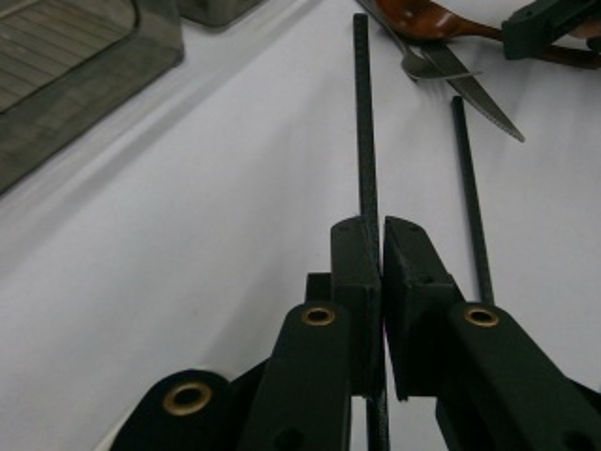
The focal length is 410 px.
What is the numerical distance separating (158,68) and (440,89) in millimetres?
169

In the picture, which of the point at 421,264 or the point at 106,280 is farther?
the point at 106,280

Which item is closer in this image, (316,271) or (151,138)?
(316,271)

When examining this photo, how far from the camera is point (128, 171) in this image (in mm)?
195

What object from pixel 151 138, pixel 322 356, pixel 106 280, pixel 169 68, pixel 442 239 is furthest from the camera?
pixel 169 68

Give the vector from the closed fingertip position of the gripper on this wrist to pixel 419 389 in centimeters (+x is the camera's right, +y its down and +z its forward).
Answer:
(0.3, 2.4, -3.6)

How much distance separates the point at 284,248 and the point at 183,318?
0.161 ft

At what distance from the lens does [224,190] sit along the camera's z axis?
0.194 meters

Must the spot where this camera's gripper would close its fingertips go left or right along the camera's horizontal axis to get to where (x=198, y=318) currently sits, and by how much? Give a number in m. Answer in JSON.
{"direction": "left", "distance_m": 0.058}

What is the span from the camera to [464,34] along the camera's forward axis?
10.80 inches

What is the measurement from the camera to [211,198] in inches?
7.51

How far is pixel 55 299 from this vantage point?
0.158 meters

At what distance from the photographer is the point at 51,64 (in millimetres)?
175

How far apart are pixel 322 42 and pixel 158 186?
154 millimetres

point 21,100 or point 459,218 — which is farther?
point 459,218

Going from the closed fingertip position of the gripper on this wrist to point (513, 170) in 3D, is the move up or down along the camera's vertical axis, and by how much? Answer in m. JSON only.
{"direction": "up", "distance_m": 0.039}

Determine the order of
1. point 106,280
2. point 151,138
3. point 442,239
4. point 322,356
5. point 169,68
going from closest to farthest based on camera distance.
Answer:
1. point 322,356
2. point 106,280
3. point 442,239
4. point 151,138
5. point 169,68

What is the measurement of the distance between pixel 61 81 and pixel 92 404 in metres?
0.130

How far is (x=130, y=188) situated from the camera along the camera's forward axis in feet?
0.623

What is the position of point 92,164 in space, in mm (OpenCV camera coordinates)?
(-95, -28, 196)

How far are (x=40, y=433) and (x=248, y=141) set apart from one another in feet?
0.473

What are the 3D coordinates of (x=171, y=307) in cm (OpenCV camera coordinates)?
(-4.8, 3.1, 16.0)

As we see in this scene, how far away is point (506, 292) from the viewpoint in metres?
0.174

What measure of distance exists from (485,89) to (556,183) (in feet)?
0.268

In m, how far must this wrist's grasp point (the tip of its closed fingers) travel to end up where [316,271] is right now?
0.064

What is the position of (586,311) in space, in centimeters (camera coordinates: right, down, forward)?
(12.8, 3.8, 17.0)

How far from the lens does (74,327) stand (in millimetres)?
153
